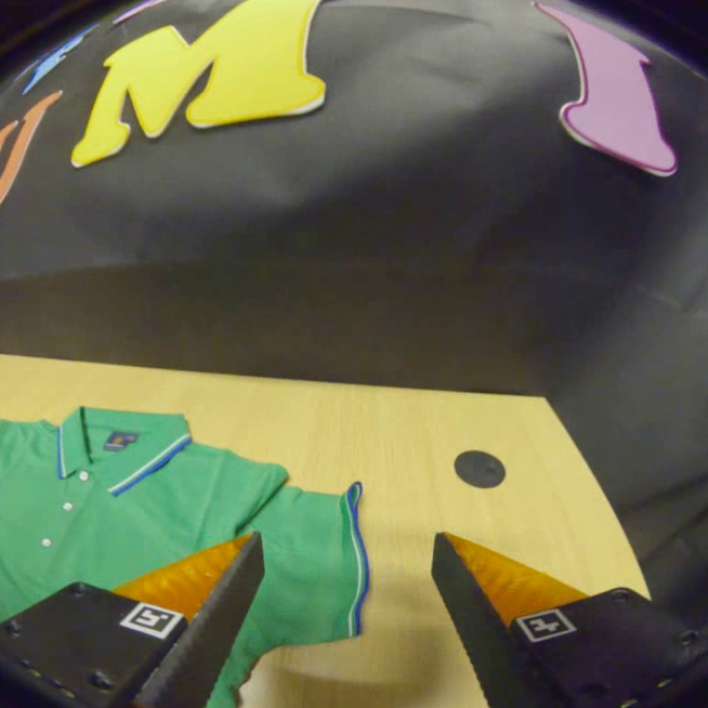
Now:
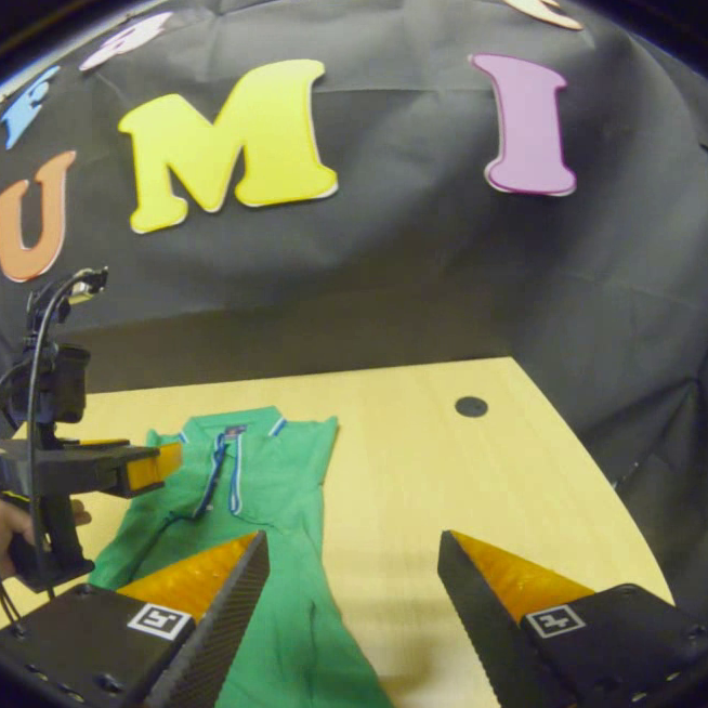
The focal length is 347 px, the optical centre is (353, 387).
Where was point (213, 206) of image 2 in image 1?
[156, 129]
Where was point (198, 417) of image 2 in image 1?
[89, 409]
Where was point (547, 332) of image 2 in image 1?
[602, 371]
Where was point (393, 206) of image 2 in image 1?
[406, 130]
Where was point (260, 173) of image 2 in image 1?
[222, 87]
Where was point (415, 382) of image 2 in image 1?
[397, 416]
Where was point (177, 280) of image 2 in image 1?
[97, 225]
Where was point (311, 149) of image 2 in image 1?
[298, 58]
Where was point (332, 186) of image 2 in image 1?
[317, 99]
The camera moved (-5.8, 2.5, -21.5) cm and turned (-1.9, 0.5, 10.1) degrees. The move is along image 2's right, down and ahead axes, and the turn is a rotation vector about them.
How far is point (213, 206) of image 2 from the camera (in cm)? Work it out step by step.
Same point in image 1: (156, 129)
Lens distortion: too large to triangulate
Depth by eye ≈ 42.5 cm
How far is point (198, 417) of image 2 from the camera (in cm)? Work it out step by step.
Same point in image 1: (89, 409)
Lens distortion: too large to triangulate
Depth by eye ≈ 55.0 cm
